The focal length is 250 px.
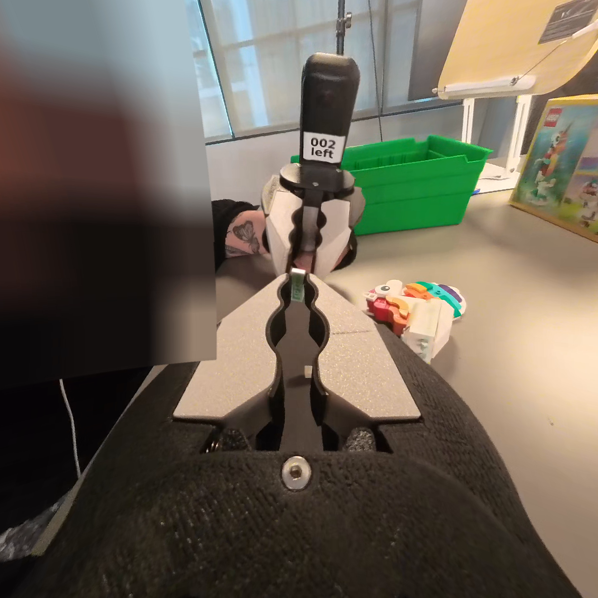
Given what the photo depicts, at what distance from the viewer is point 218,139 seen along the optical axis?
8.971 ft

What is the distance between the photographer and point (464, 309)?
9.74 inches

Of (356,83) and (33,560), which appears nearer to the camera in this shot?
(33,560)

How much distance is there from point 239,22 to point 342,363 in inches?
129.21

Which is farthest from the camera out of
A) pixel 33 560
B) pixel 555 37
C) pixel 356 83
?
pixel 555 37

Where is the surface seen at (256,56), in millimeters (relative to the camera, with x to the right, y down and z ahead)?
(-396, -2244, 2319)

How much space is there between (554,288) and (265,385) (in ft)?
1.085

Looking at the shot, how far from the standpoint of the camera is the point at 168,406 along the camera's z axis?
6.7 cm

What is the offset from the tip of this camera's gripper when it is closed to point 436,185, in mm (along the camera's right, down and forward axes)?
(195, -148, 202)

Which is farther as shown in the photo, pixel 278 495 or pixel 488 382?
pixel 488 382

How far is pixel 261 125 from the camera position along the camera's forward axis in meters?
2.631

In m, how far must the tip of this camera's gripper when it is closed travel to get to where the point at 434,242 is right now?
0.297

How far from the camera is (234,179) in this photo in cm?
287.1

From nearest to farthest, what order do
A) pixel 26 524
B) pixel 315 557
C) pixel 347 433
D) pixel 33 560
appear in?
pixel 315 557, pixel 347 433, pixel 33 560, pixel 26 524

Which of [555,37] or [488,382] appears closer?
[488,382]

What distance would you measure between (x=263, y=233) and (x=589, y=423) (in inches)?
11.79

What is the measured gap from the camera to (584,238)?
0.320m

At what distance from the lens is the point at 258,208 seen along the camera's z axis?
1.394 feet

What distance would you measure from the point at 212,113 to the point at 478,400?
3.317 meters

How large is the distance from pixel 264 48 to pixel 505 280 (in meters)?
3.066

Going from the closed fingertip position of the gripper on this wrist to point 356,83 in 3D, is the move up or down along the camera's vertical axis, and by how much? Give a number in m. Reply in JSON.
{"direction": "up", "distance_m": 0.153}

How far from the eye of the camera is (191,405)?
0.067 meters

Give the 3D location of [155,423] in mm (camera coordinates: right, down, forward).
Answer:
(-36, 31, 63)

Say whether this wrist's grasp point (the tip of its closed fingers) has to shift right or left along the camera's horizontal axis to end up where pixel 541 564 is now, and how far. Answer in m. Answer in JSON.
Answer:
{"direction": "right", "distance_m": 0.041}

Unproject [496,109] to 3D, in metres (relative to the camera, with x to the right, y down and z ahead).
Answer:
(1.696, -1.627, 2.150)

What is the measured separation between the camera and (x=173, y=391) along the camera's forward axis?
71 millimetres

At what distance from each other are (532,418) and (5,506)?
1.610ft
